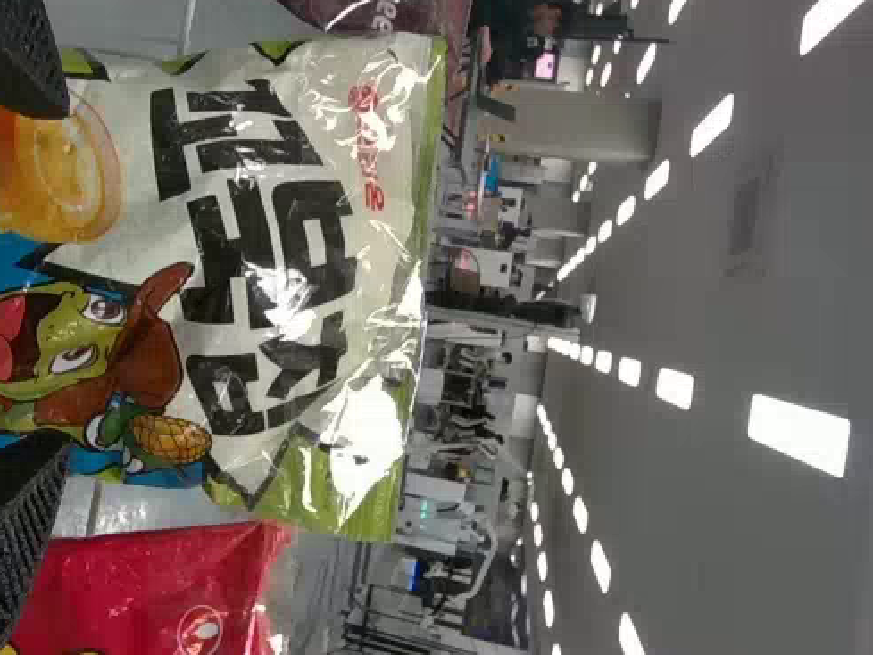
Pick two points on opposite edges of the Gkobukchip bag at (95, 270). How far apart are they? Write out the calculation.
Actual span ≈ 12.4 cm
Endpoints: (88, 474), (103, 69)
Span in the image = √((103 - 88)² + (474 - 69)²) = 405 px
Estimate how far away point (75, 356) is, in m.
0.19
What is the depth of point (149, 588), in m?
0.21
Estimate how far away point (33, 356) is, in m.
0.18
